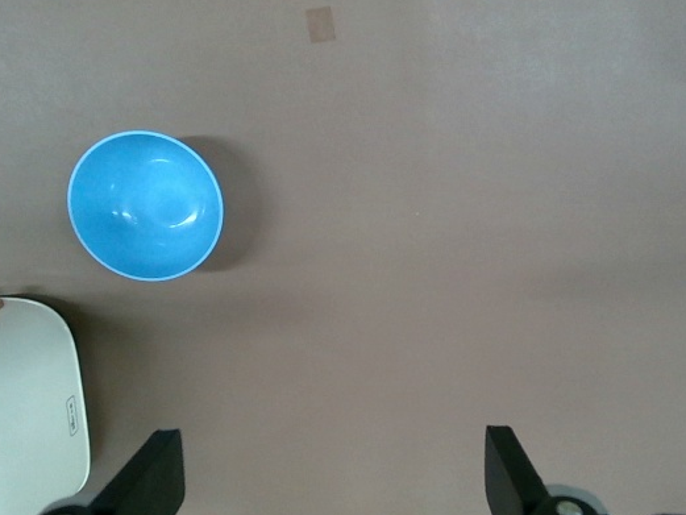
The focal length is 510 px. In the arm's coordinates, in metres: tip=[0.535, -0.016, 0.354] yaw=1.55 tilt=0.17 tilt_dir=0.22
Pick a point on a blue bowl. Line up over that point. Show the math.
Blue bowl: at (144, 198)
Going straight down, the gripper lands at: (343, 218)
Error right in the image ≈ -0.192 m
Error up in the image ≈ 0.026 m
Image right, in the arm's axes = (cos(yaw), sin(yaw)) = (cos(1.55), sin(1.55)) = (0.021, 1.000)
Image up, in the arm's axes = (-sin(yaw), cos(yaw)) = (-1.000, 0.021)
Move = error right · image right + error up · image up = -0.192 · (0.021, 1.000) + 0.026 · (-1.000, 0.021) = (-0.030, -0.191) m
Target = tip + move = (0.535, -0.016) + (-0.030, -0.191) = (0.505, -0.207) m
Distance to move = √((-0.030)² + (-0.191)²) = 0.193 m
Lined up to begin with (within 0.02 m)? 0.193 ≥ 0.02, so no
